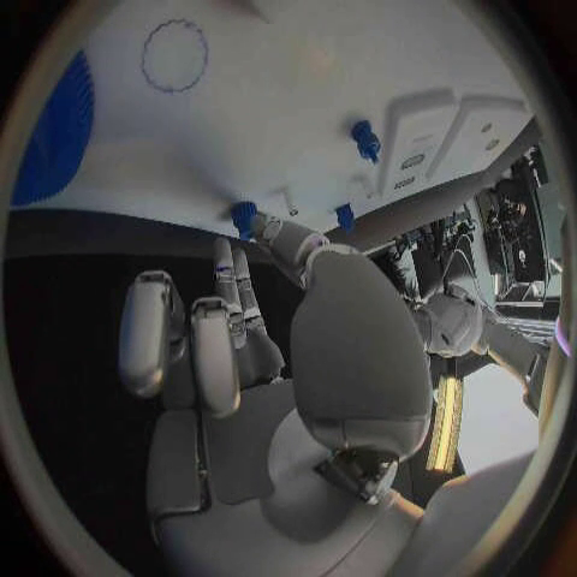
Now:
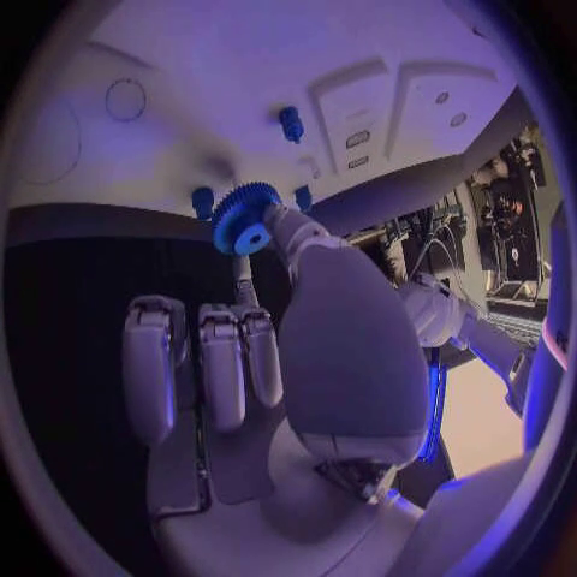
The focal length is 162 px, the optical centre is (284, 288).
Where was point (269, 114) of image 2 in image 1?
[342, 128]
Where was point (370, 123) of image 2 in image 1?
[429, 147]
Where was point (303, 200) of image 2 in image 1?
[345, 217]
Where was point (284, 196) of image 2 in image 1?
[325, 214]
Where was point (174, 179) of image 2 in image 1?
[217, 189]
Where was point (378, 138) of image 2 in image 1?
[427, 161]
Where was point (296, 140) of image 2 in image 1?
[373, 158]
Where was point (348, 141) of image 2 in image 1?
[406, 162]
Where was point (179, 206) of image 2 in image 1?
[219, 222]
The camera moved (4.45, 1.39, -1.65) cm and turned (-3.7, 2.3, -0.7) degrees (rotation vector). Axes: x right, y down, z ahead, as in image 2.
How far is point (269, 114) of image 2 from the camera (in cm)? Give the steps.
Same point in image 1: (342, 128)
Lens distortion: too large to triangulate
Depth ~ 8.6 cm
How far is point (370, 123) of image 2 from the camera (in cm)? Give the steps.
Same point in image 1: (429, 147)
Lens distortion: too large to triangulate
Depth ~ 9.7 cm
